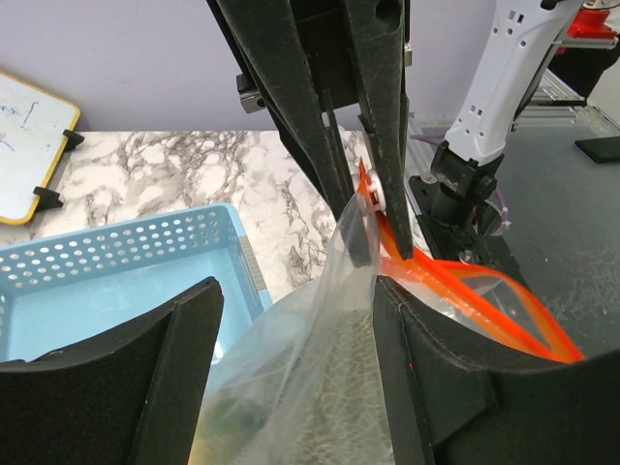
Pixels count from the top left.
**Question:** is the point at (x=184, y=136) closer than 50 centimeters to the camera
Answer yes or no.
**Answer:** no

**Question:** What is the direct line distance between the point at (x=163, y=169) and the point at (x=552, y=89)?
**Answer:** around 98.4 centimeters

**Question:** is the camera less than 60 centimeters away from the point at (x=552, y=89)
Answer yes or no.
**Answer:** no

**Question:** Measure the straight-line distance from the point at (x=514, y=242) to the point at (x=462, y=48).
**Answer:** around 39.2 centimeters

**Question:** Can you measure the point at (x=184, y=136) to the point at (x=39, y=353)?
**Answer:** around 43.9 centimeters

